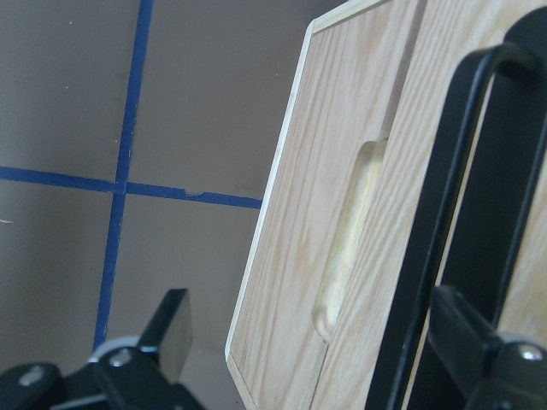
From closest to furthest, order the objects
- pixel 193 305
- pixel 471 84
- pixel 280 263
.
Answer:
1. pixel 471 84
2. pixel 280 263
3. pixel 193 305

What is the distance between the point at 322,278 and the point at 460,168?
13.9 centimetres

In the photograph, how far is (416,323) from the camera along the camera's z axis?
0.143 m

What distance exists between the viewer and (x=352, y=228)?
250 mm

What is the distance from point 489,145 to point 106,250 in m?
0.306

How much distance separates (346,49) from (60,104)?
0.223 meters

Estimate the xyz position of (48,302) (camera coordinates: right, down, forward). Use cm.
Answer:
(-19.6, 8.4, 33.7)

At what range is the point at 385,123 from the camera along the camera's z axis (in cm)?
22.6

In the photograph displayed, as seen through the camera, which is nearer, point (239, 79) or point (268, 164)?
point (239, 79)

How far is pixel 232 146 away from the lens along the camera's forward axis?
365 mm

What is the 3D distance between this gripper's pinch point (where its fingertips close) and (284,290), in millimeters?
148

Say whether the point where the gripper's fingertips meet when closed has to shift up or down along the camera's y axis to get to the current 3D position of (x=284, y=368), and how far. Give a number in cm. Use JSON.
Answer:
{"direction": "down", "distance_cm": 7.7}

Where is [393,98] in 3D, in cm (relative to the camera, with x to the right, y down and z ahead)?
(6.3, -5.9, 22.4)

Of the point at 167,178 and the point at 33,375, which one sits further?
the point at 167,178

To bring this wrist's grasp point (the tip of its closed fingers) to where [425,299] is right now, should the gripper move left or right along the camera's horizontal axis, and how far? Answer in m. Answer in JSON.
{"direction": "right", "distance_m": 0.040}

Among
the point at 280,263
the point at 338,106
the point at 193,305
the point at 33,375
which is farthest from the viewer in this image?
the point at 193,305

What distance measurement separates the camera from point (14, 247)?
12.59 inches

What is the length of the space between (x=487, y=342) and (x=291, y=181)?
233mm

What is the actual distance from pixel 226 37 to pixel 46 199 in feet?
0.657

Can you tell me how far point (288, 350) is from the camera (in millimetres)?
280

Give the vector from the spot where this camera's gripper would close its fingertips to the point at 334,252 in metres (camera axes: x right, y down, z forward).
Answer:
(0.023, -0.008, 0.094)

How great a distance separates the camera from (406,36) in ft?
0.735

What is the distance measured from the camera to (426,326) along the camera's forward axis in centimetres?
15.6

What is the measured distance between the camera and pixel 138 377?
3.64 inches

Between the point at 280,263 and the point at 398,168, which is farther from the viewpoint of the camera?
the point at 280,263

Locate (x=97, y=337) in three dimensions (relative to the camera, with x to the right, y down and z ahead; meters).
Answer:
(-0.164, 0.120, 0.357)

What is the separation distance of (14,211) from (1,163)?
0.126ft
